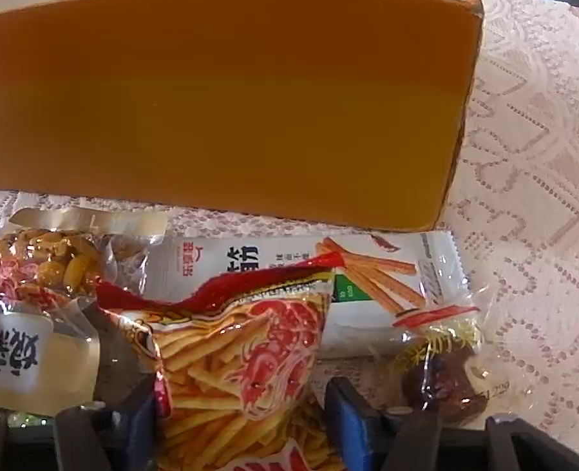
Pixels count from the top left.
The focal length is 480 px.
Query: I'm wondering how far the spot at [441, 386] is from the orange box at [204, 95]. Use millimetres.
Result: About 141 mm
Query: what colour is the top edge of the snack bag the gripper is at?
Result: the top edge of that bag is red.
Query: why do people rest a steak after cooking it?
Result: resting lets the juices settle so less runs out when you cut it.
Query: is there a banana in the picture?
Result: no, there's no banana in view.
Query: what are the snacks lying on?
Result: a pale, patterned cloth
